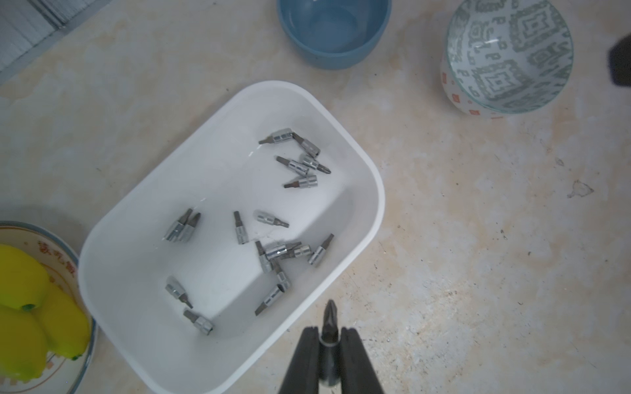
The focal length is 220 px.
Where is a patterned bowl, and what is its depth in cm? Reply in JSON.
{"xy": [505, 58], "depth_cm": 23.2}
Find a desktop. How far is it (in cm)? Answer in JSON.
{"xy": [478, 238], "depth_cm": 23.8}
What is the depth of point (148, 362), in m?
0.18
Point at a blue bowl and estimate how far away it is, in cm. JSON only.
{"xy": [334, 30], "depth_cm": 25.3}
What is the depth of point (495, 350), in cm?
23.0
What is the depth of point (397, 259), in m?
0.24
